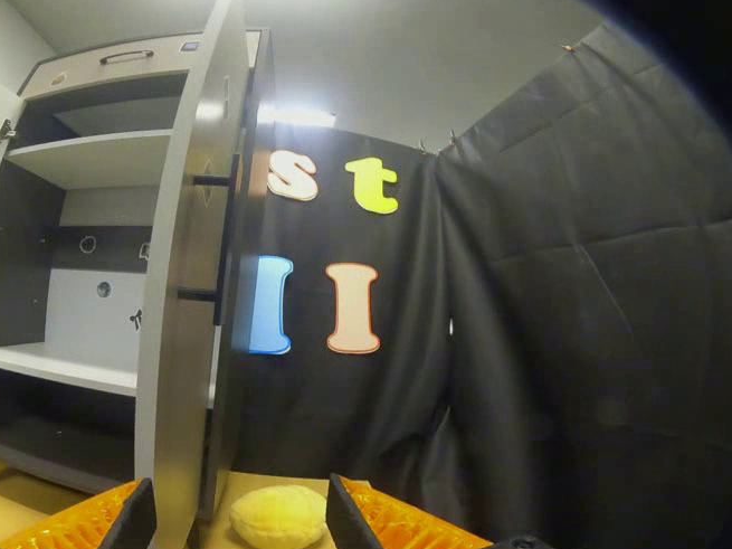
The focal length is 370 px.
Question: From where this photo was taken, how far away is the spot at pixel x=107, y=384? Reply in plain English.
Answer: Around 37.4 centimeters.

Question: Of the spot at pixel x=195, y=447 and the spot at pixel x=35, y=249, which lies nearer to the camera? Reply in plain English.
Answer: Pretty sure it's the spot at pixel x=195, y=447.

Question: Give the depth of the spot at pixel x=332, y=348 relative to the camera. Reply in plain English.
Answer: About 98.3 centimeters from the camera.

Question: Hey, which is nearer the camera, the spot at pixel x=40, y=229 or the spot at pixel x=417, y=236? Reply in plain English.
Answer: The spot at pixel x=40, y=229, it seems.

